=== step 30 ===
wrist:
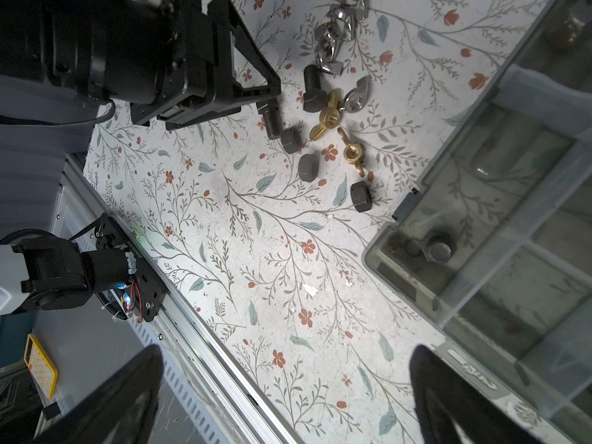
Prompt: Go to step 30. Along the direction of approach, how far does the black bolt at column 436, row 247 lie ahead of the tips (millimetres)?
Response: 87

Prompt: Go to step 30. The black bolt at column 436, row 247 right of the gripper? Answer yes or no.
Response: yes

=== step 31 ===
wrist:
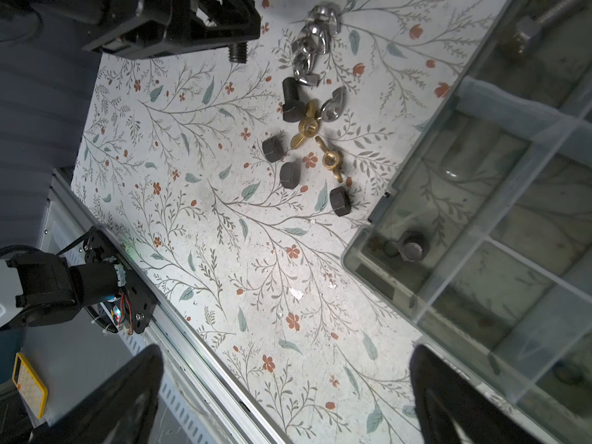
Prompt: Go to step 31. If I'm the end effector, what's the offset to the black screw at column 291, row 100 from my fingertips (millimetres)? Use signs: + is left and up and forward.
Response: [-7, 72, 221]

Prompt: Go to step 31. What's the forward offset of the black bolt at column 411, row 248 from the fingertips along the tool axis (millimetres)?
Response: 95

